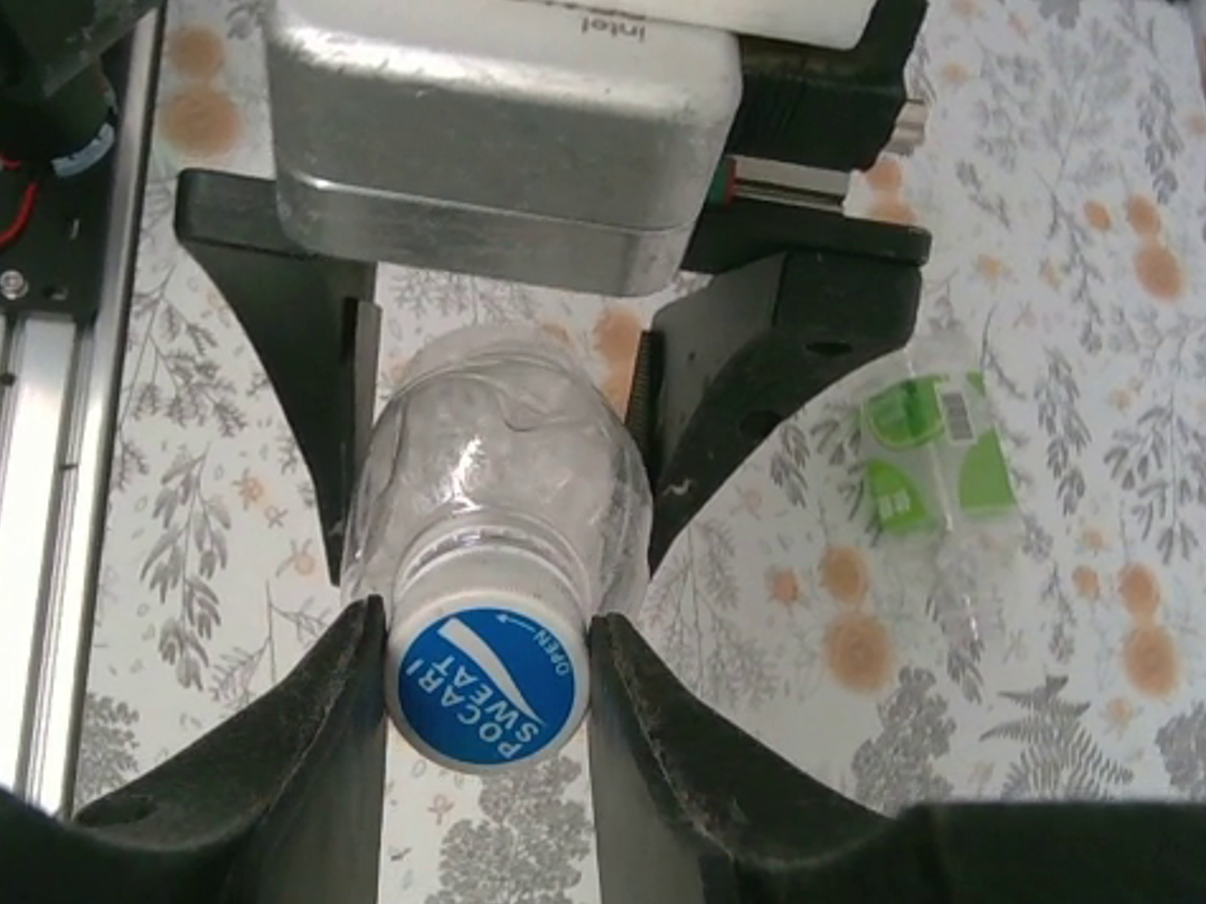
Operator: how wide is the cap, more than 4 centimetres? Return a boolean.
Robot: False
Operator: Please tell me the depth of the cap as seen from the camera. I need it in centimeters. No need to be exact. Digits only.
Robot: 13
